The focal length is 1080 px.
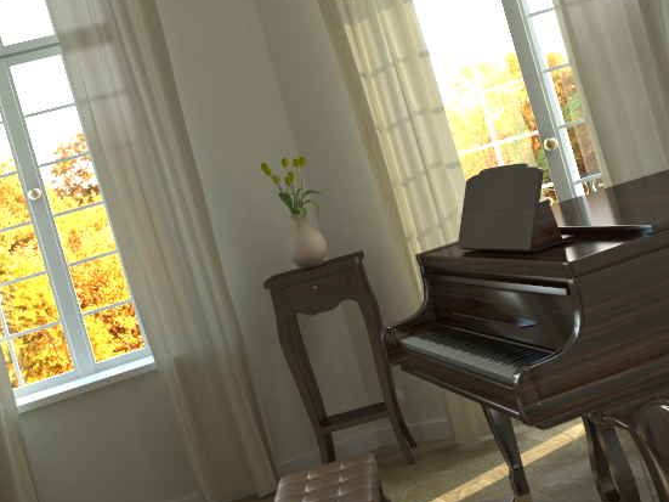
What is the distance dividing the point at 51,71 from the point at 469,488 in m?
3.25

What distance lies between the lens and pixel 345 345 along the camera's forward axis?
6184mm

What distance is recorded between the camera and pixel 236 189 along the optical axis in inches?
238

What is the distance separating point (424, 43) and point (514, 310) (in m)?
2.18

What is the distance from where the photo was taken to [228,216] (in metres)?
6.03

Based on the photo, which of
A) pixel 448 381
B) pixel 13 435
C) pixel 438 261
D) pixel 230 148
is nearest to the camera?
pixel 448 381

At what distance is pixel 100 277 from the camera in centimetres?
619

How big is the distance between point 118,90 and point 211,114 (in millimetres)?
545

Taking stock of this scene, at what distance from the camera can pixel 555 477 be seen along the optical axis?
4851mm

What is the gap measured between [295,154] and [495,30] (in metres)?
1.33

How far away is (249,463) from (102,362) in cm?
104

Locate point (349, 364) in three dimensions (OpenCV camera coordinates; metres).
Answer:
(0.09, 0.64, 6.19)

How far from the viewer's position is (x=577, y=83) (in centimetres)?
501

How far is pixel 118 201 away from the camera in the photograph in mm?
5727

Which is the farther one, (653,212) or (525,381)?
(653,212)

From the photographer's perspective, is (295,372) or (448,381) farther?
(295,372)

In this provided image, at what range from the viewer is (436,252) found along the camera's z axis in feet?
14.4

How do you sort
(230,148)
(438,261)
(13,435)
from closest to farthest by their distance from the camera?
(438,261) → (13,435) → (230,148)

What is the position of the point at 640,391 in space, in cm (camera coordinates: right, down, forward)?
(88, 41, 311)

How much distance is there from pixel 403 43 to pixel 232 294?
5.57ft

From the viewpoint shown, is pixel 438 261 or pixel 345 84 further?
pixel 345 84

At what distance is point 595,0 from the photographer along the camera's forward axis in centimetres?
488

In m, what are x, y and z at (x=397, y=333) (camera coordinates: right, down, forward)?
(0.26, 0.33, 4.43)
